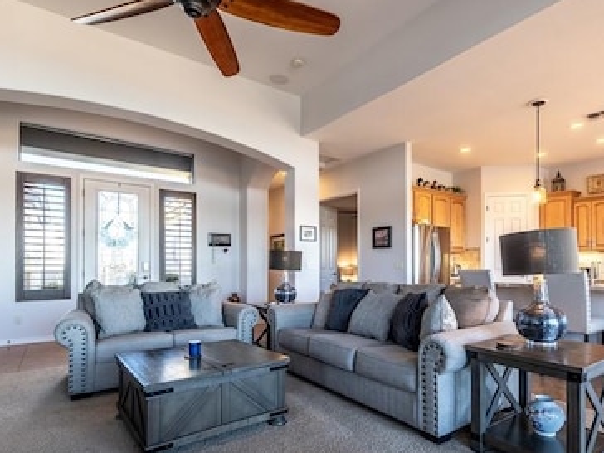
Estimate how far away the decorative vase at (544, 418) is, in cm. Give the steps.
Opposite edges: (546, 394), (546, 437)
Actual size: about 23.6 cm
Size in the image = 437 - 394 = 43 px
Focal length: about 390 px
Distance = focal length * actual size / size in the image = 390 * 23.6 / 43 = 214.0 cm
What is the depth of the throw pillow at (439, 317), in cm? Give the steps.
Opposite edges: (439, 295), (439, 333)
Actual size: about 25.7 cm
Size in the image = 333 - 295 = 38 px
Distance = focal length * actual size / size in the image = 390 * 25.7 / 38 = 263.8 cm
